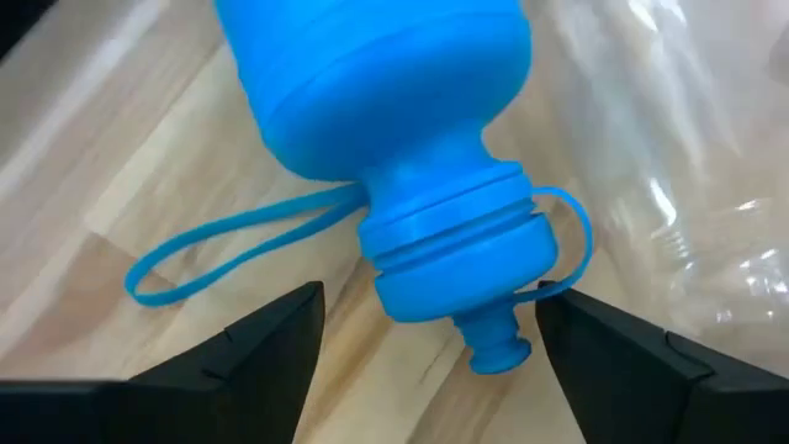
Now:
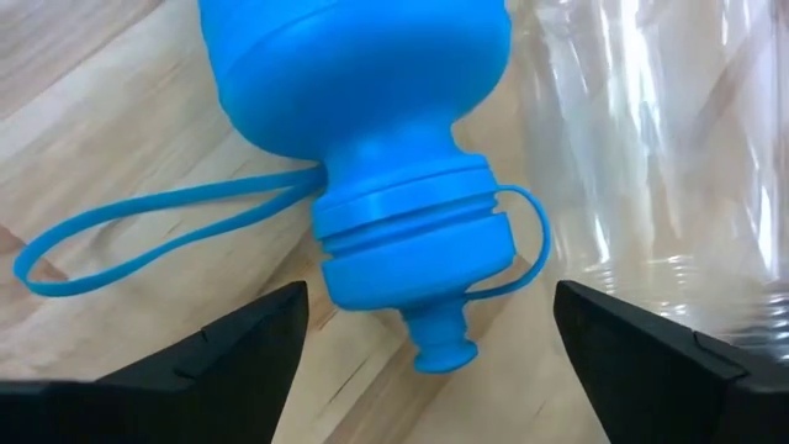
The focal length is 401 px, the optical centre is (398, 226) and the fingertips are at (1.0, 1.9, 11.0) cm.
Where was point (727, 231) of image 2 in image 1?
out of view
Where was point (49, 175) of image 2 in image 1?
[160, 209]
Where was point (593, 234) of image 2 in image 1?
[655, 201]
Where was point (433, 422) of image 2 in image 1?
[506, 419]
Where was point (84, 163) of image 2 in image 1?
[183, 196]
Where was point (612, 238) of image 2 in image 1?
[676, 199]
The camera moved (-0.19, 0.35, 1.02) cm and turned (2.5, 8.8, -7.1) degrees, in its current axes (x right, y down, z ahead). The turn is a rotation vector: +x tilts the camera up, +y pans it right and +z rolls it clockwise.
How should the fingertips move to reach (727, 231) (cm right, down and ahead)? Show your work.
Match in image 1: out of view, so can't triangulate
Estimated depth ≈ 18.1 cm
Right of the camera ≈ 15.1 cm
Down from the camera ≈ 0.2 cm
Offset = (right, down, depth) − fingertips = (15.1, 0.2, 18.1) − (1.0, 1.9, 11.0) = (14.1, -1.7, 7.1) cm
If I closed now, would that point be between the fingertips? no
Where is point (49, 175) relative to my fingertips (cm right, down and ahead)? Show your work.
Match in image 1: (160, 209)
Lens distortion: small, but the shift is too small to rely on once the turn is undone
Estimated depth ≈ 10.9 cm
Right of the camera = (x − centre x) × depth ÷ focal length = (49 − 398) × 10.9 ÷ 401 = -9.5 cm
Down from the camera = (y − centre y) × depth ÷ focal length = (175 − 226) × 10.9 ÷ 401 = -1.4 cm
Offset = (right, down, depth) − fingertips = (-9.5, -1.4, 10.9) − (1.0, 1.9, 11.0) = (-10.5, -3.3, -0.1) cm
If I closed now, would that point be between the fingertips? no
